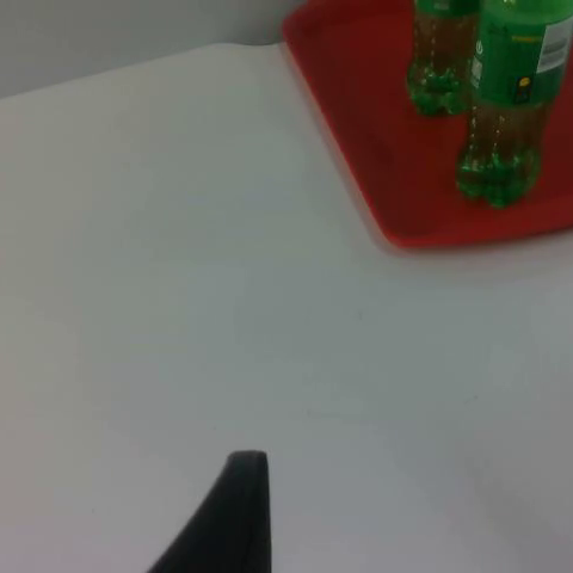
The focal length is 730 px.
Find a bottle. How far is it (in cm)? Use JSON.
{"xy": [525, 36], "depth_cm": 45.5}
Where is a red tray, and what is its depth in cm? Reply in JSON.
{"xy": [350, 44], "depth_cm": 72.9}
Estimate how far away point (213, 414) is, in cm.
46.6
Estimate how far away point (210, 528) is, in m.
0.090
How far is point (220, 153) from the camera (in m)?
0.639
